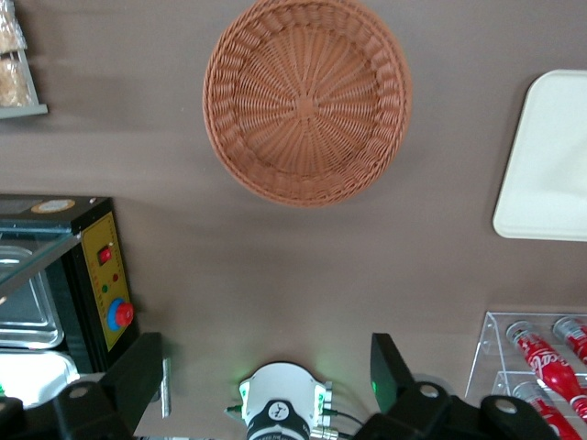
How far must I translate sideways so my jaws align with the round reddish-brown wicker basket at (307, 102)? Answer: 32 mm to the right
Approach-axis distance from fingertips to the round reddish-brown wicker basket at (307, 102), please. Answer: 410 mm
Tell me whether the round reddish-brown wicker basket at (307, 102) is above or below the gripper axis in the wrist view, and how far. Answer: 173 mm up
